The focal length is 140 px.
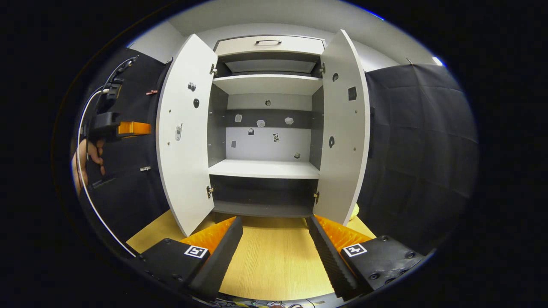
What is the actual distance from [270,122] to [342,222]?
0.589 m

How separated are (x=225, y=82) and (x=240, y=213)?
0.615 meters

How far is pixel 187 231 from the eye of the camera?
31.0 cm

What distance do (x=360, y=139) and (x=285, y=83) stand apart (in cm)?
42.1

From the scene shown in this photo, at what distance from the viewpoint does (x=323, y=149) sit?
45.1 cm

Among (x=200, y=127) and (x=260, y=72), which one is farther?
(x=260, y=72)

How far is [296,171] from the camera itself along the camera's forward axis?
0.518m

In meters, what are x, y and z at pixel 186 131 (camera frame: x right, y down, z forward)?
(-0.259, -0.084, 0.332)

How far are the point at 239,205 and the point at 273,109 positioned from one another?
21.54 inches

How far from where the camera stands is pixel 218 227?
0.380ft

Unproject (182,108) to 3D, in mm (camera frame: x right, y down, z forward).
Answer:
(-257, -152, 293)

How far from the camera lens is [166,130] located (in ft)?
0.810

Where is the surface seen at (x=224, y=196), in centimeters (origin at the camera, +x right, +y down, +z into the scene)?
(-24.5, 21.9, 61.0)

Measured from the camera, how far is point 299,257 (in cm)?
35.3

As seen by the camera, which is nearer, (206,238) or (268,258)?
(206,238)

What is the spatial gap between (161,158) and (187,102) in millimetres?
198

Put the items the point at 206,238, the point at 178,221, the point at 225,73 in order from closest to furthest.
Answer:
the point at 206,238, the point at 178,221, the point at 225,73

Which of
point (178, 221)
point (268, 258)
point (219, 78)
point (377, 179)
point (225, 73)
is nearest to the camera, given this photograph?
point (178, 221)

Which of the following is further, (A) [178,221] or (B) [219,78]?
(B) [219,78]

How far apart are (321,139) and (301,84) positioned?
277 millimetres

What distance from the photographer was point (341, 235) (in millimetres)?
91

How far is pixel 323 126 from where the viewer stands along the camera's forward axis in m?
0.489

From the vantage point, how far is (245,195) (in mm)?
642
